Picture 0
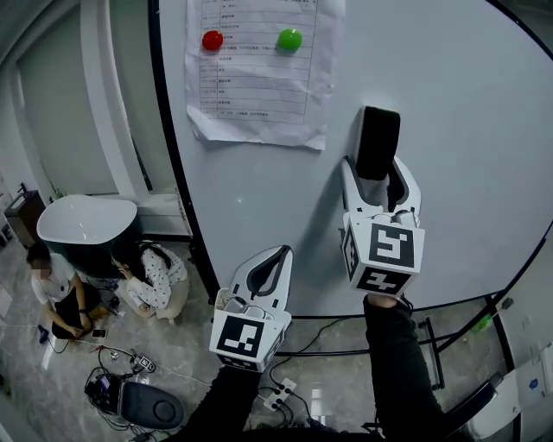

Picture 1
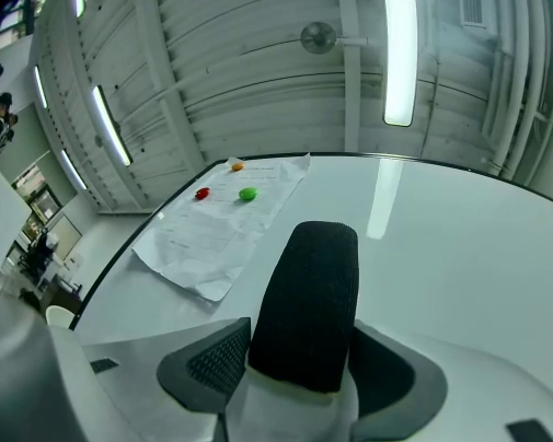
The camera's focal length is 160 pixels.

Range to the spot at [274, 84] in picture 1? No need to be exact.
1.19 meters.
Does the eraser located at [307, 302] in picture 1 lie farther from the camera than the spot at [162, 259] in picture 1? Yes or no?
no
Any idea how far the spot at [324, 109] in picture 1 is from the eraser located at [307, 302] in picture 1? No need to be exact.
Close to 1.52 meters.
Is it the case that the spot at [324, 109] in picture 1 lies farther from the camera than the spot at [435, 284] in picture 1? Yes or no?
yes
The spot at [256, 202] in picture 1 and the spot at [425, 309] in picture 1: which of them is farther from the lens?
The spot at [256, 202] in picture 1 is further.
